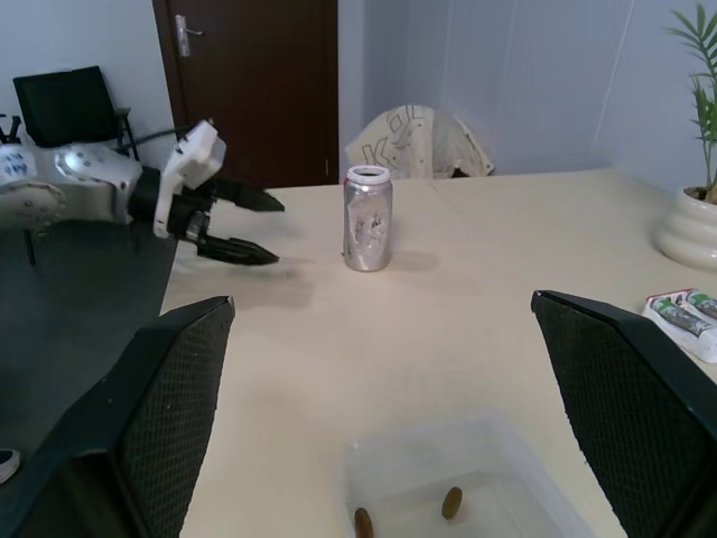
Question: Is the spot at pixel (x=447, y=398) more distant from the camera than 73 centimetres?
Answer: no

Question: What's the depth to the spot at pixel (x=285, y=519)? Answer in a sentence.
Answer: It's about 24.7 centimetres away.

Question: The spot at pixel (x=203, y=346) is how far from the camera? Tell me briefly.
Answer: Approximately 8.3 centimetres.

